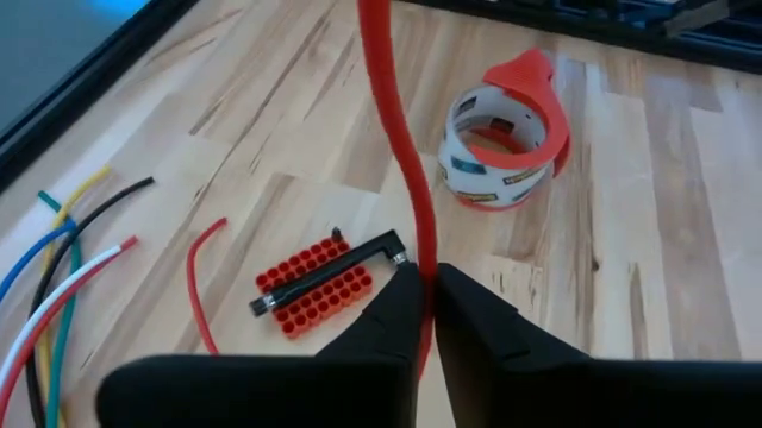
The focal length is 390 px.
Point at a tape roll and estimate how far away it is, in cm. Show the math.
Position in the image: (508, 112)
Endpoints: (446, 185), (554, 95)
Size in the image = sqrt((554 - 446)^2 + (185 - 95)^2) = 141 px
True size: about 10.4 cm
Depth = focal length * true size / size in the image = 390 * 10.4 / 141 = 28.8 cm
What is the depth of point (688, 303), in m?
0.268
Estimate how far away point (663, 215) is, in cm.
30.7
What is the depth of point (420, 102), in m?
0.362
